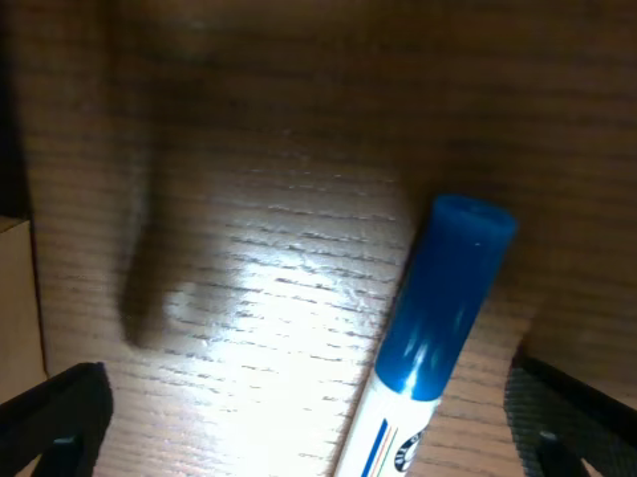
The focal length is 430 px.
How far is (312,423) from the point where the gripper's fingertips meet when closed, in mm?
20

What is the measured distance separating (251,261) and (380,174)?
0.033 meters

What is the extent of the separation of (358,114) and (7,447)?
0.253 feet

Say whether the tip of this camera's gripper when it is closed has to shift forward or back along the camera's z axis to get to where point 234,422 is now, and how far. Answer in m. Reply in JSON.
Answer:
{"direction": "forward", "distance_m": 0.018}

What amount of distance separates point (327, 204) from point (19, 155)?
0.067 metres

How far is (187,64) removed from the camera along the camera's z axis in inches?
3.13

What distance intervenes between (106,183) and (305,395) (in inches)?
2.68

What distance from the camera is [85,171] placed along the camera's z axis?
0.296 ft

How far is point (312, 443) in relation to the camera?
11.3cm

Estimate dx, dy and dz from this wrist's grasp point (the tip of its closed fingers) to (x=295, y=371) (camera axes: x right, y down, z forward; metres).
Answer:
(-0.003, -0.002, 0.009)

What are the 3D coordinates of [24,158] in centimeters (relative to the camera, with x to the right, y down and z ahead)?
(-6.3, -1.7, 9.0)

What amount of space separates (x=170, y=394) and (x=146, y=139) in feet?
0.217

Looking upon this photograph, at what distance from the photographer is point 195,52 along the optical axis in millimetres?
79

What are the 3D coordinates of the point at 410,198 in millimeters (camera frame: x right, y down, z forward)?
(18, -8, 85)

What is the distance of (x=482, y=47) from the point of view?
74 millimetres

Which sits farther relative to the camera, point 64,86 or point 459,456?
point 459,456

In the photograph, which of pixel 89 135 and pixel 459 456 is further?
pixel 459 456

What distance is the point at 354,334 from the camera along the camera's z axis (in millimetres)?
99

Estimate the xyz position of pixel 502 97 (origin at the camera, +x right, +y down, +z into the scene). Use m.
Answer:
(0.032, -0.025, 0.077)

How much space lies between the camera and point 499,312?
93 mm

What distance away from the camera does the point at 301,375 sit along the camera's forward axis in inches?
4.12

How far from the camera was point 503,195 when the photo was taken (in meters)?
0.083

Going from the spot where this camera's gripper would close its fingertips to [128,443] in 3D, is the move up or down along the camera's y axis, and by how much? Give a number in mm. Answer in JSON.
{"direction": "down", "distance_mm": 24}

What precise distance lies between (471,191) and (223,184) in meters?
0.049

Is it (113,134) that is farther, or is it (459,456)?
(459,456)
